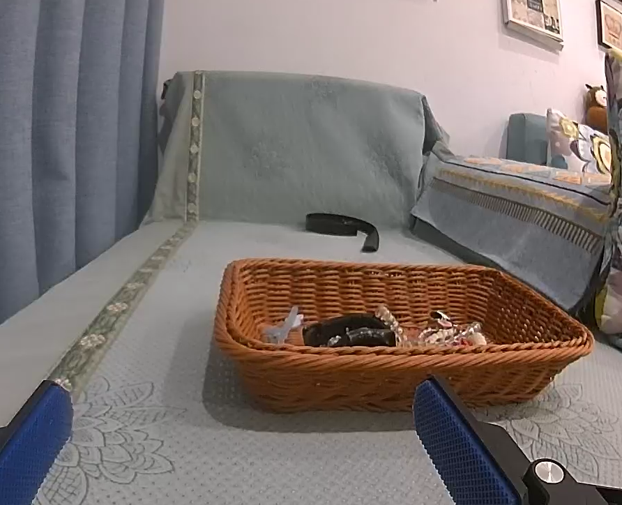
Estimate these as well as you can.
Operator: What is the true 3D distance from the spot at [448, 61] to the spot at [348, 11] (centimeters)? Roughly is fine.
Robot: Approx. 39 cm
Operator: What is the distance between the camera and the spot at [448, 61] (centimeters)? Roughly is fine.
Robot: Approx. 138 cm
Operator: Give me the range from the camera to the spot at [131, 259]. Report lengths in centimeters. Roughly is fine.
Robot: Approx. 68 cm
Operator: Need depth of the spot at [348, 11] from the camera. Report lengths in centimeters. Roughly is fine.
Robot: Approx. 130 cm
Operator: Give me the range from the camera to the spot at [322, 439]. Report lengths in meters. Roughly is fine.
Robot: Approx. 0.25 m
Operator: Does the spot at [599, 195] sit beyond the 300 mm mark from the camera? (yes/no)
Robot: Yes
